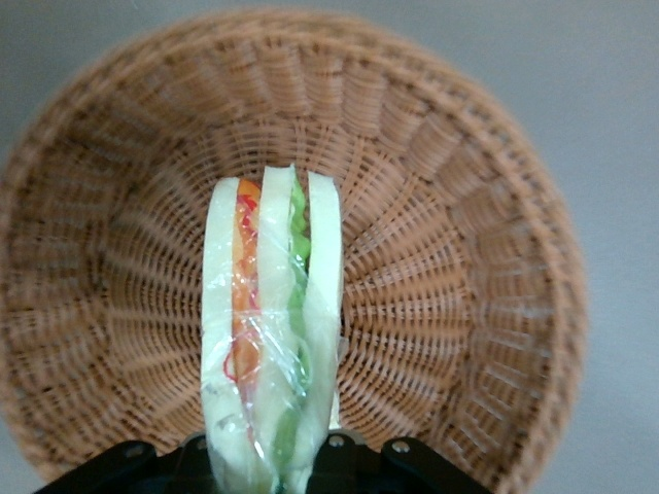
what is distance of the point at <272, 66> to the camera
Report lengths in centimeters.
Estimated at 18.2 cm.
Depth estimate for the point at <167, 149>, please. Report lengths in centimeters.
21.7 cm, roughly.
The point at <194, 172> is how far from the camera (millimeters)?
About 220 mm.
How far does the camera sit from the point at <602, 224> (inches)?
I'd say 8.8 in.
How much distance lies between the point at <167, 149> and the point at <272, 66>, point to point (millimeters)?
Roughly 78 mm in a straight line.
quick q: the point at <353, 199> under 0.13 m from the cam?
no
